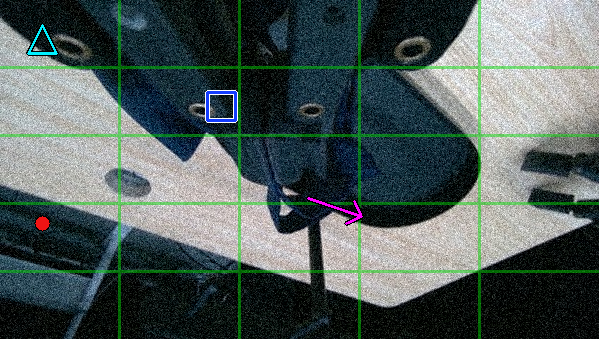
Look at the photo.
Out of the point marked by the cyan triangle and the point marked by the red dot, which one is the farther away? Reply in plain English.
Probably the point marked by the red dot.
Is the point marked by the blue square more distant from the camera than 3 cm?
yes
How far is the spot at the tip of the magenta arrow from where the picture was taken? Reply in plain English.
It's roughly 37.2 cm from the lens.
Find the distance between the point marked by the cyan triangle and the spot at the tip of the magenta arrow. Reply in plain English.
Somewhere around 35.0 cm.
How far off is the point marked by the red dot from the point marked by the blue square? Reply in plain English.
I'd say 187.6 cm.
